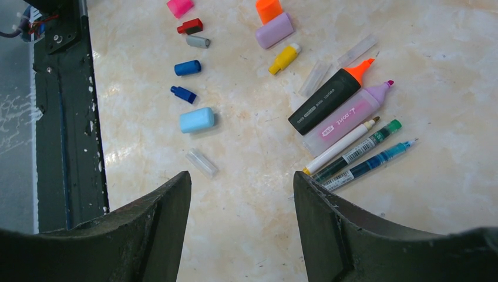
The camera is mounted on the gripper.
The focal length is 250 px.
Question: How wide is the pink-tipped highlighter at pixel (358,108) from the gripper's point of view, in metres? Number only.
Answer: 0.02

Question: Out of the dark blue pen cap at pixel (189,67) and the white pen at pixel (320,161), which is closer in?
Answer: white pen

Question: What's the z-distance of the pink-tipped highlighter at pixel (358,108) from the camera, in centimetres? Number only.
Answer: 24

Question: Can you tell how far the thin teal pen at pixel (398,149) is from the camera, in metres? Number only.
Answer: 0.22

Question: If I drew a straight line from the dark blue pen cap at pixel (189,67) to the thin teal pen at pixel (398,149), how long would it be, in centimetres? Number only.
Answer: 24

